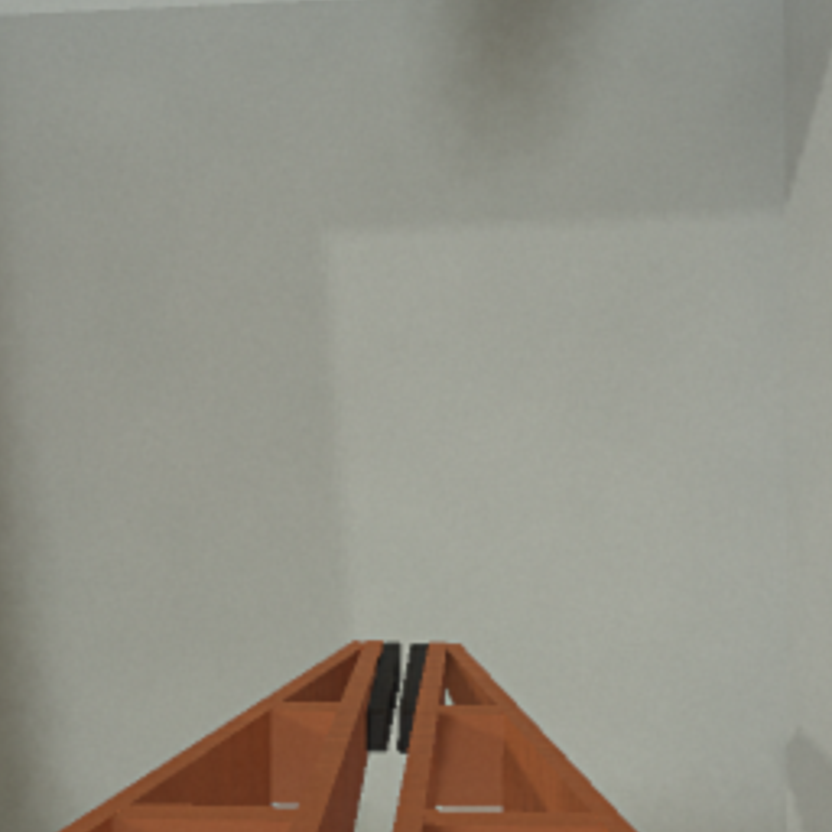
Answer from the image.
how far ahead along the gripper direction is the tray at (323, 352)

4.2 centimeters

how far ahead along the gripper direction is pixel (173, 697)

4.4 centimeters

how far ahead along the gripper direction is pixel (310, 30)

4.1 centimeters

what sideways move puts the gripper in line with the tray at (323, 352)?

Left by 1.6 centimeters

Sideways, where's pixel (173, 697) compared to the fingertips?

Left by 4.3 centimeters

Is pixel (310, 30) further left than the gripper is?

Yep

